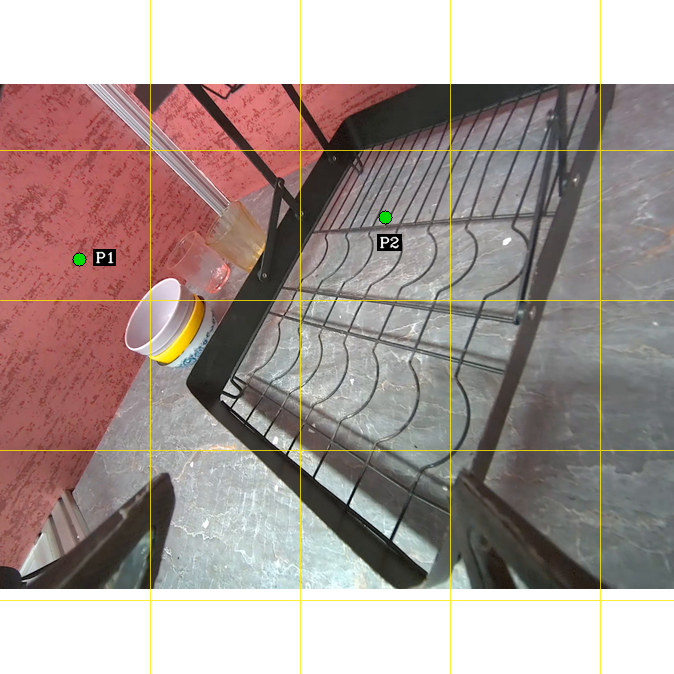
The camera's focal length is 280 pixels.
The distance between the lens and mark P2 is 0.334 m.
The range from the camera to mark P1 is 0.534 m.
